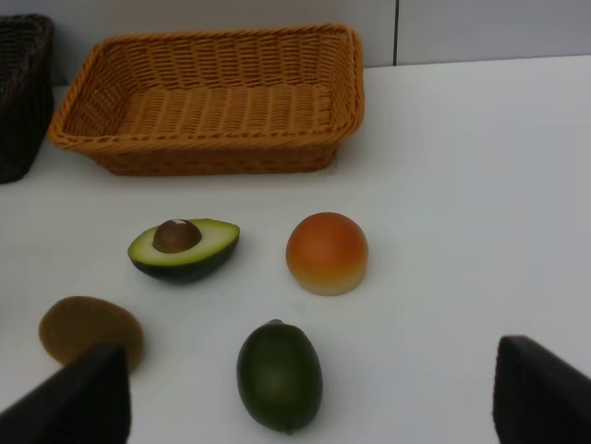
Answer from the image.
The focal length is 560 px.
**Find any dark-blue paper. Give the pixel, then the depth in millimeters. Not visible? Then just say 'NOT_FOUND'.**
NOT_FOUND

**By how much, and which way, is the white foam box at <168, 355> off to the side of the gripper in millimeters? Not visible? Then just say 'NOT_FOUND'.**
NOT_FOUND

**What's the along-axis gap between the gripper tips and the avocado at <186, 248> in millimeters? Not visible? Then just say 'NOT_FOUND'.**
309 mm

